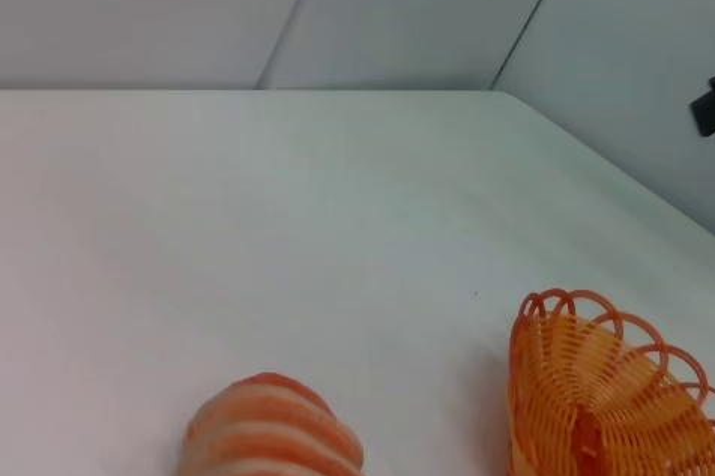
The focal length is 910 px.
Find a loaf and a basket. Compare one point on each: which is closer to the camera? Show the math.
Loaf: at (278, 446), depth ≈ 28.5 cm
Basket: at (624, 418), depth ≈ 41.1 cm
Comparison: 28.5 < 41.1
Closer to the camera: loaf
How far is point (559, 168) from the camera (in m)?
0.825
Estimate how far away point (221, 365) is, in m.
0.369
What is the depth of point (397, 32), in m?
0.752
